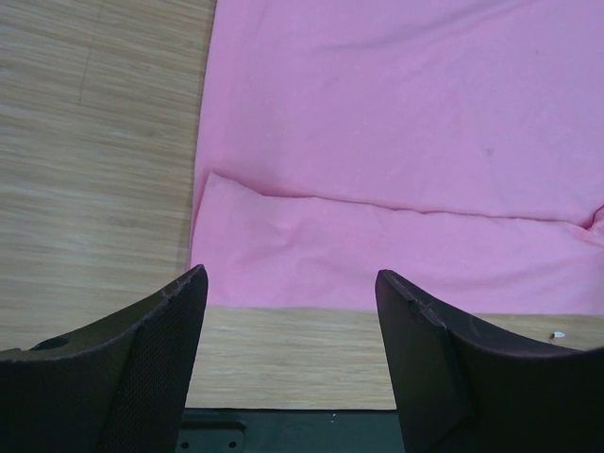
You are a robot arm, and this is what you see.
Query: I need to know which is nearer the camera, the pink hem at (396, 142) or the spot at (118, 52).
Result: The spot at (118, 52)
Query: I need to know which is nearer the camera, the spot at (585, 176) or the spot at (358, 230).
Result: The spot at (358, 230)
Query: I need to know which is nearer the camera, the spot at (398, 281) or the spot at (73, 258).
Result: The spot at (398, 281)
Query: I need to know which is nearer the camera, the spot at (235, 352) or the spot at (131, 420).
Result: The spot at (131, 420)
